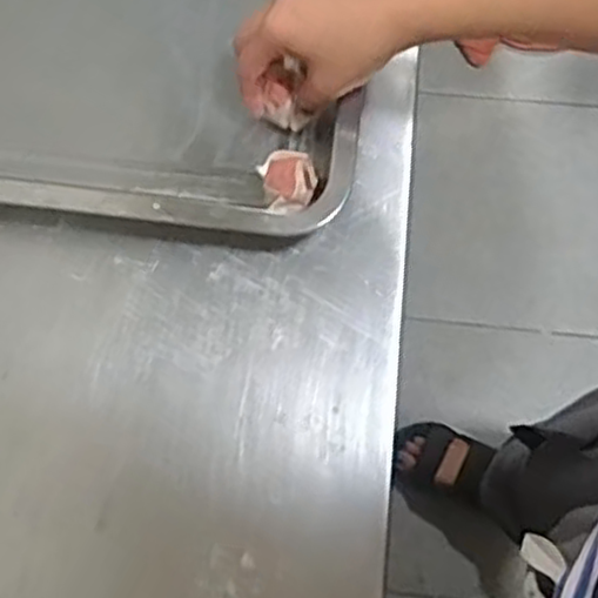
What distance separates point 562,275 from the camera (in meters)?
1.372

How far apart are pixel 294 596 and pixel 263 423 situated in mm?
98

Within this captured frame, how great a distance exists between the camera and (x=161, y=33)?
61.4 centimetres

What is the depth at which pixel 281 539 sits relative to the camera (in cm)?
51.7

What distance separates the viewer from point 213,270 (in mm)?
548

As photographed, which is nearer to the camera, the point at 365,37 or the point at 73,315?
the point at 365,37

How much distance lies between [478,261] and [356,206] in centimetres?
84.9

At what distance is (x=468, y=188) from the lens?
137.1 centimetres

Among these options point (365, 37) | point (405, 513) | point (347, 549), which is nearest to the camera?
point (365, 37)

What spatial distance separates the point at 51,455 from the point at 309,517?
165 millimetres

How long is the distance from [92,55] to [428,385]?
867 millimetres

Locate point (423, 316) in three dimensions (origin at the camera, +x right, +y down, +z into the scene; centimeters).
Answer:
(19.9, 2.5, 135.9)

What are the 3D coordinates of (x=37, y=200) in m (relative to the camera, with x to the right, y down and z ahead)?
(-0.163, -0.062, 0.514)

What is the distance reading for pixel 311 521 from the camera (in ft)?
1.697

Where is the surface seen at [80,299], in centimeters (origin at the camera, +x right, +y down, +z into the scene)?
(-14.2, -0.1, 54.7)

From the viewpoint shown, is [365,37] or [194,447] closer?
[365,37]

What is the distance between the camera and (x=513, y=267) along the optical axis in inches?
53.99

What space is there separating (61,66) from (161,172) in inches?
5.09

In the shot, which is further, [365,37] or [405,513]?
[405,513]

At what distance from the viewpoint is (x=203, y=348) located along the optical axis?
1.763ft

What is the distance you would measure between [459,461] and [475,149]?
49.5 cm

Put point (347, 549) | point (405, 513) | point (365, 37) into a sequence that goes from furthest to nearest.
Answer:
point (405, 513) → point (347, 549) → point (365, 37)

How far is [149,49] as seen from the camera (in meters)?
0.612
